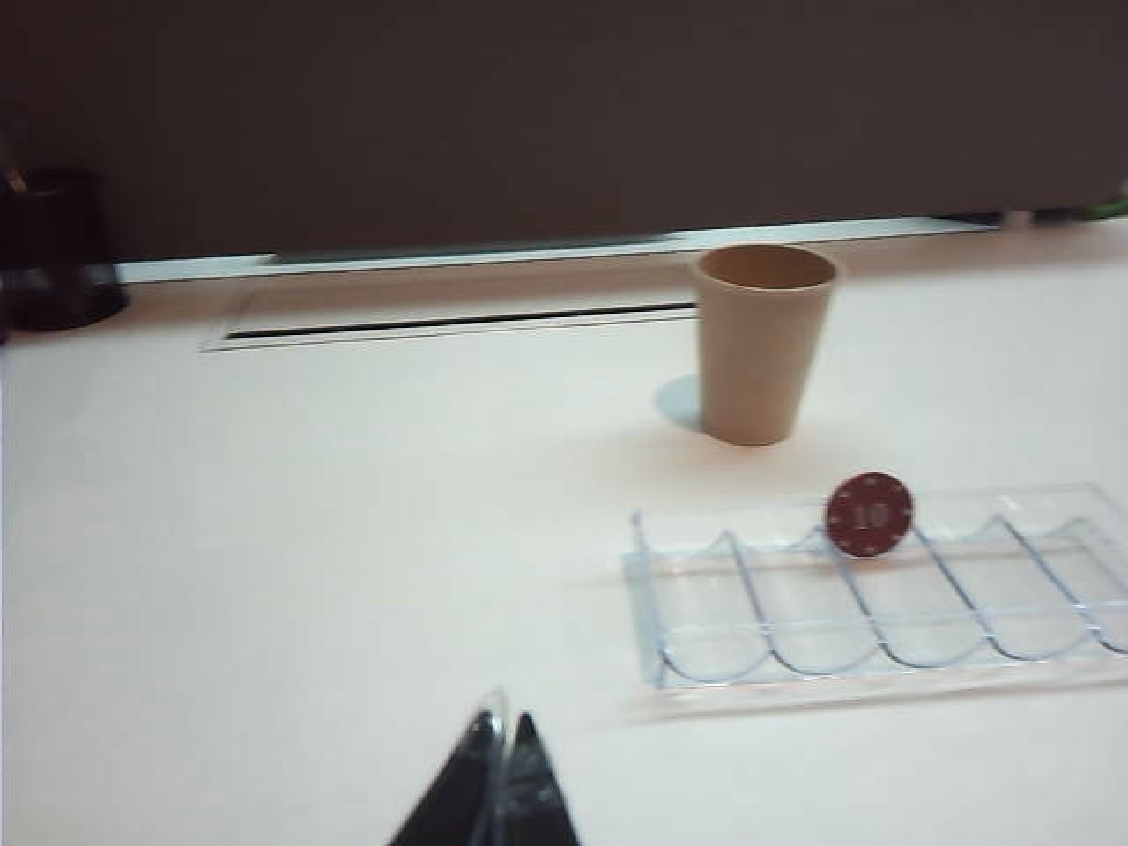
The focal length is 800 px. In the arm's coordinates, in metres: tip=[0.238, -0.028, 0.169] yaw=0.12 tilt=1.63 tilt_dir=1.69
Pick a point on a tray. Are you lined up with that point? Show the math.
Tray: at (1000, 580)
Going straight down, the gripper lands: below the picture
Offset right in the picture ≈ 0.172 m
Offset up in the picture ≈ 0.203 m
Picture right, in the arm's axes = (cos(yaw), sin(yaw)) = (cos(0.12), sin(0.12)) = (0.993, 0.120)
Picture up, in the arm's axes = (-sin(yaw), cos(yaw)) = (-0.120, 0.993)
Move = offset right · picture right + offset up · picture up = 0.172 · (0.993, 0.120) + 0.203 · (-0.120, 0.993) = (0.146, 0.222) m
New position = tip + move = (0.238, -0.028) + (0.146, 0.222) = (0.384, 0.194) m
Length of the move = √(0.146² + 0.222²) = 0.266 m
Lined up (within 0.02 m)? 0.266 ≥ 0.02, so no
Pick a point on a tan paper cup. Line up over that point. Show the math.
Tan paper cup: at (762, 291)
Going straight down, the gripper lands: below the picture
Offset right in the picture ≈ 0.092 m
Offset up in the picture ≈ 0.304 m
Picture right, in the arm's axes = (cos(yaw), sin(yaw)) = (cos(0.12), sin(0.12)) = (0.993, 0.120)
Picture up, in the arm's axes = (-sin(yaw), cos(yaw)) = (-0.120, 0.993)
Move = offset right · picture right + offset up · picture up = 0.092 · (0.993, 0.120) + 0.304 · (-0.120, 0.993) = (0.055, 0.313) m
New position = tip + move = (0.238, -0.028) + (0.055, 0.313) = (0.293, 0.285) m
Length of the move = √(0.055² + 0.313²) = 0.318 m
Lined up to begin with (within 0.02 m)? 0.318 ≥ 0.02, so no
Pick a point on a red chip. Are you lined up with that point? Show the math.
Red chip: at (868, 519)
Going straight down, the gripper lands: below the picture
Offset right in the picture ≈ 0.121 m
Offset up in the picture ≈ 0.219 m
Picture right, in the arm's axes = (cos(yaw), sin(yaw)) = (cos(0.12), sin(0.12)) = (0.993, 0.120)
Picture up, in the arm's axes = (-sin(yaw), cos(yaw)) = (-0.120, 0.993)
Move = offset right · picture right + offset up · picture up = 0.121 · (0.993, 0.120) + 0.219 · (-0.120, 0.993) = (0.094, 0.232) m
New position = tip + move = (0.238, -0.028) + (0.094, 0.232) = (0.332, 0.204) m
Length of the move = √(0.094² + 0.232²) = 0.250 m
Lined up (within 0.02 m)? 0.250 ≥ 0.02, so no
